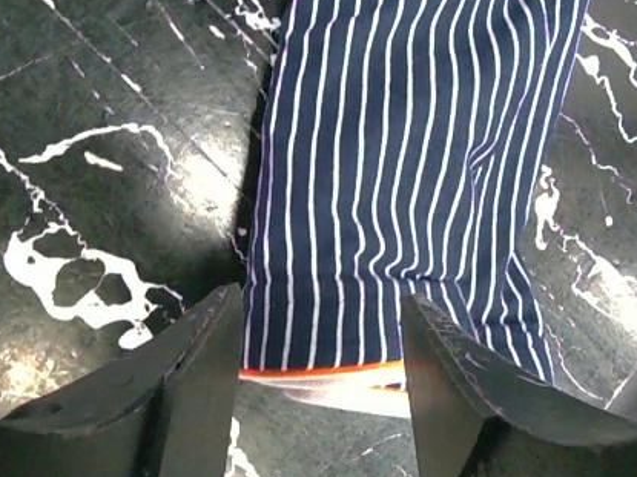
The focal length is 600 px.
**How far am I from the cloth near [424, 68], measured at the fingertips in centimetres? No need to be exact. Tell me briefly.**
8 centimeters away.

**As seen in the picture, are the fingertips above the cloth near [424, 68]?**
No.

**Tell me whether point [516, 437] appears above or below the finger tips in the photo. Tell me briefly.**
Point [516, 437] appears below the finger tips in the photo.

